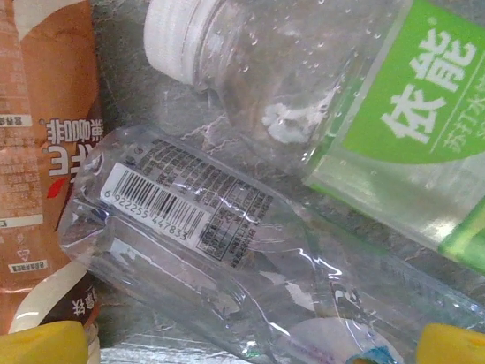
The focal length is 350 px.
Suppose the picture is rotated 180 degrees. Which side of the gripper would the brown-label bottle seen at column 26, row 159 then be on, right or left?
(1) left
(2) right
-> 2
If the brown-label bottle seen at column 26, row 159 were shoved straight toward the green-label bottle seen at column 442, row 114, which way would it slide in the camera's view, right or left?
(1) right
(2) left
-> 1
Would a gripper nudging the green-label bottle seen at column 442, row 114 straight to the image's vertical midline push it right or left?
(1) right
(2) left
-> 2
